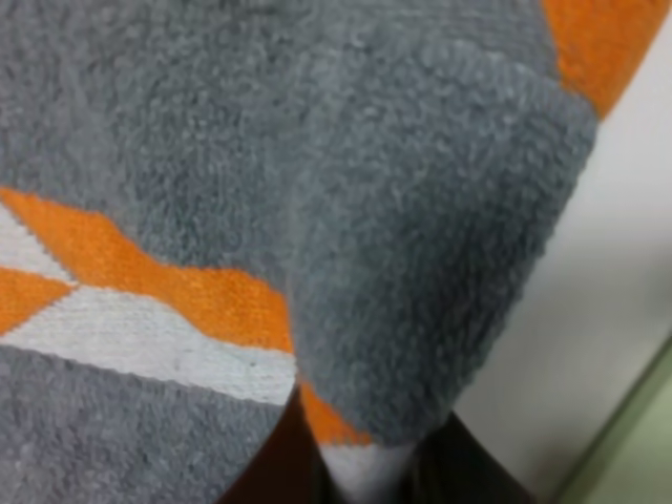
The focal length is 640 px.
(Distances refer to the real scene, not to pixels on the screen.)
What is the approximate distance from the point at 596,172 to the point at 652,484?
105mm

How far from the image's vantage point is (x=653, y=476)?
201 mm

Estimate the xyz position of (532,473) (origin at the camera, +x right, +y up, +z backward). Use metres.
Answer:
(0.058, -0.065, -0.192)

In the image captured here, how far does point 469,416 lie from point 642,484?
0.215ft

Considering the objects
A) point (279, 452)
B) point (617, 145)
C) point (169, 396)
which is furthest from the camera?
point (617, 145)

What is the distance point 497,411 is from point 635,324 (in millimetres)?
46

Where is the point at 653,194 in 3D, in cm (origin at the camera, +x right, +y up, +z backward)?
(8.3, 1.6, -17.1)

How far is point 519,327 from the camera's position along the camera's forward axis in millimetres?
176

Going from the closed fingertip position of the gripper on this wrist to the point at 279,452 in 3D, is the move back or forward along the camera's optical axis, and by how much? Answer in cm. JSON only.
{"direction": "back", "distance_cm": 3.4}

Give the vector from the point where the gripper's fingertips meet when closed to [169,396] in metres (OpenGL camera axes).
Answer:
(-0.036, 0.002, -0.006)

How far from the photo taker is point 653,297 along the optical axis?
181mm

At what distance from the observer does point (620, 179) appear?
168 mm

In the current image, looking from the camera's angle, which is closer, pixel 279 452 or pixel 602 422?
pixel 279 452

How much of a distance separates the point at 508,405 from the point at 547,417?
0.044ft

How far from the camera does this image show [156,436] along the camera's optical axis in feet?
0.415

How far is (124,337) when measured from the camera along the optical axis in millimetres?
127

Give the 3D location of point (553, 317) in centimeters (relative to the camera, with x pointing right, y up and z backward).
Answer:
(5.9, -1.8, -17.7)

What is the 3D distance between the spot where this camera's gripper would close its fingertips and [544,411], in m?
0.089

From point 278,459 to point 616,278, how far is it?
0.127 meters

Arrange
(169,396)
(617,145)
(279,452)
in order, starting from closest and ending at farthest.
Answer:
(279,452), (169,396), (617,145)

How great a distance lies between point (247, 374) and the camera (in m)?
0.126

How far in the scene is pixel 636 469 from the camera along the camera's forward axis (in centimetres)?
19.9

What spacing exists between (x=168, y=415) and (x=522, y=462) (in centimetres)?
11.2

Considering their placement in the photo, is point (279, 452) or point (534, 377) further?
point (534, 377)

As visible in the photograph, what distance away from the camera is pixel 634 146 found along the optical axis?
166mm

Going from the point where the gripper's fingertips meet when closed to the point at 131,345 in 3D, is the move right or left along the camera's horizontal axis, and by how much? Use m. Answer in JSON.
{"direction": "left", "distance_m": 0.043}

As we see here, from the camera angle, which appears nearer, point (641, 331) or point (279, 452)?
point (279, 452)
